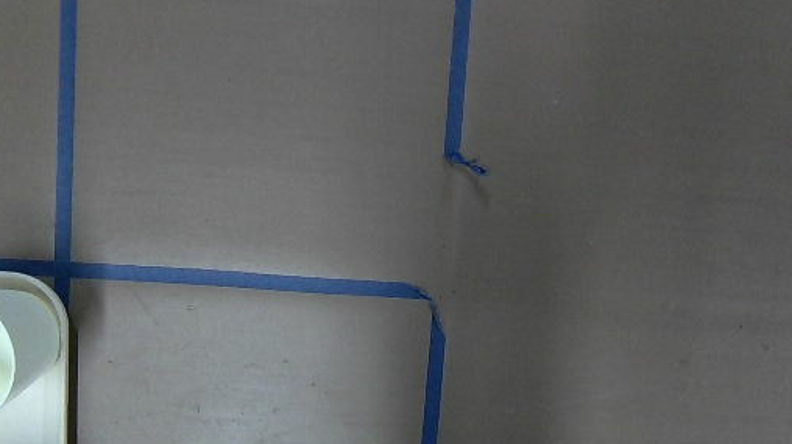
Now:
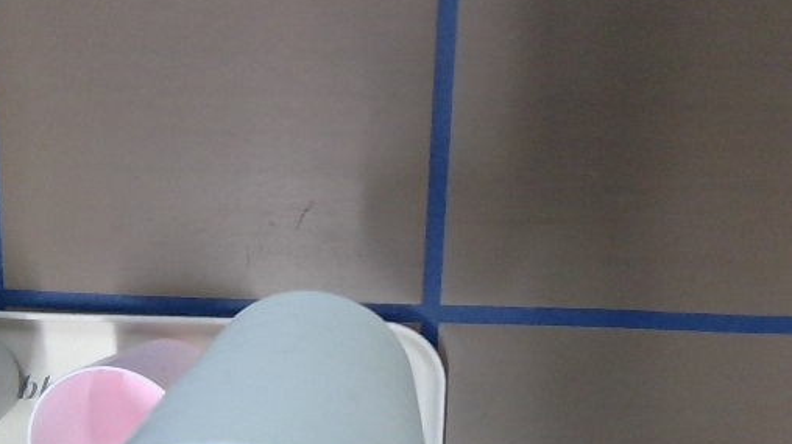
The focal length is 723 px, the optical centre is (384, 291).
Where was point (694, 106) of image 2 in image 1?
[272, 103]
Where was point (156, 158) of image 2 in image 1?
out of view
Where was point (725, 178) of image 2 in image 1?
[301, 162]
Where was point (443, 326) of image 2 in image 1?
[73, 280]
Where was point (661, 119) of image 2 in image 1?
[246, 112]
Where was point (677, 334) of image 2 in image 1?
[270, 292]
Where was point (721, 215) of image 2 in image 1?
[299, 193]
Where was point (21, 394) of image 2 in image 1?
out of view
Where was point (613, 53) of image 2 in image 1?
[205, 57]
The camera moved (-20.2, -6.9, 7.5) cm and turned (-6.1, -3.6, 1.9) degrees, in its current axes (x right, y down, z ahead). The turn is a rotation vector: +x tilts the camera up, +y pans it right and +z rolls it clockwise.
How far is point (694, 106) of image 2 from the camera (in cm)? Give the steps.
Match in image 1: (272, 103)
Lens distortion: small
With the camera's turn undone = (272, 103) rotated by (6.1, 3.6, -1.9) degrees = (308, 23)
Disparity in x = 308 - 694 = -386 px
Pixels from centre = 308 - 384 = -76 px
Depth = (focal length * move right - pixels from centre * move ahead) / disparity = (723 * (-20.2) - (-76) * 7.5) / (-386) = (-14604.6 - (-570)) / (-386) = -14034.6 / (-386) = 36.4 cm
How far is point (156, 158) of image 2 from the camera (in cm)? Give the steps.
Match in image 1: out of view, so can't triangulate
Depth ~ 38.0 cm
